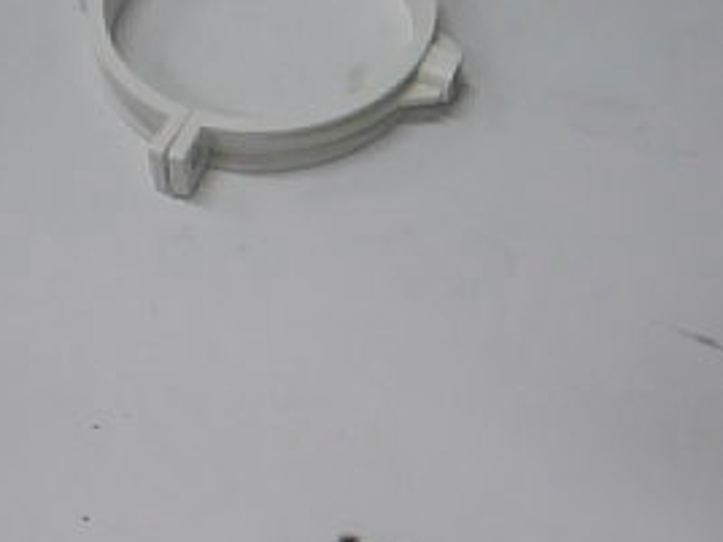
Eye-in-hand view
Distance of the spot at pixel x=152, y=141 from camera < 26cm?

no

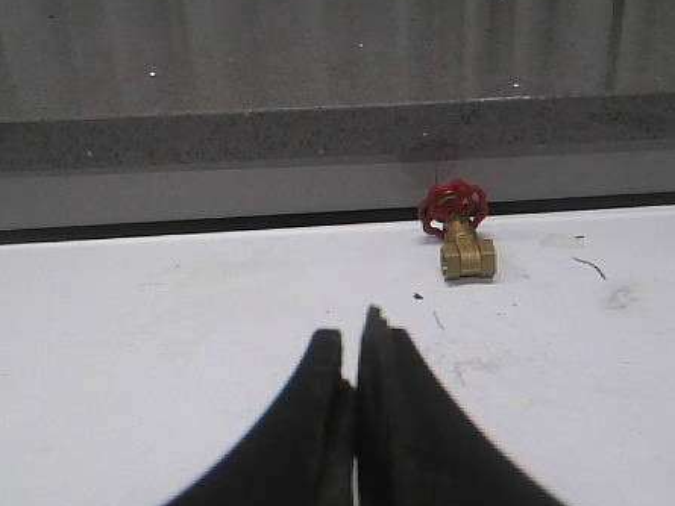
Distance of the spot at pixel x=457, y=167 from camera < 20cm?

no

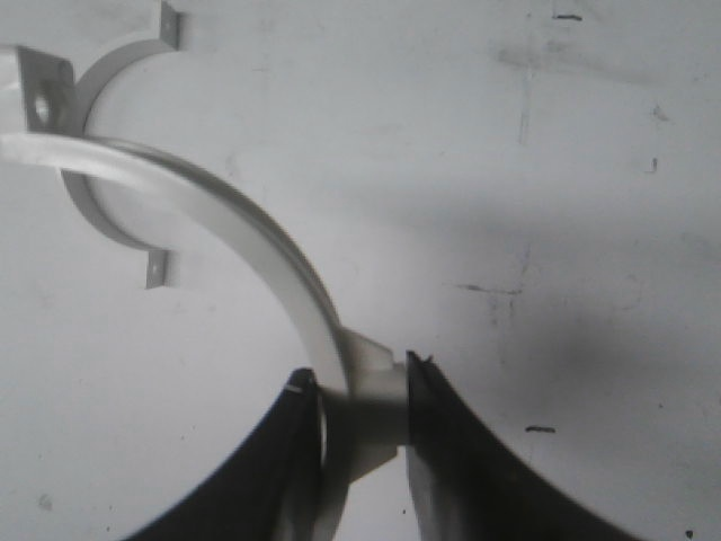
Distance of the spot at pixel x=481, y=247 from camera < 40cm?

yes

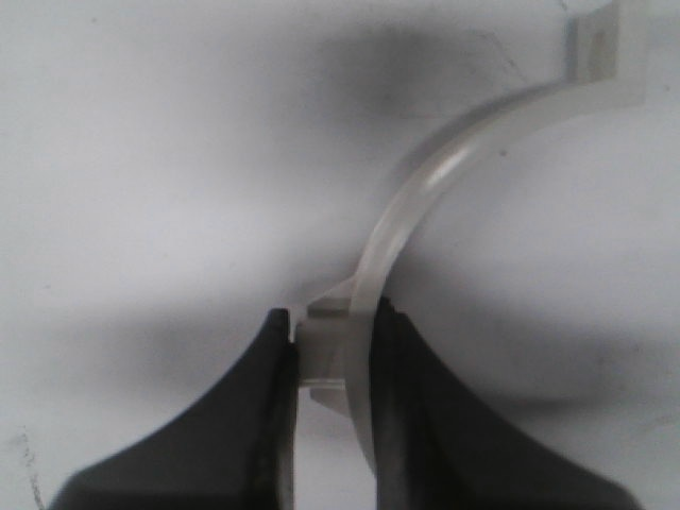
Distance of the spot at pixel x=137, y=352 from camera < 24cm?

yes

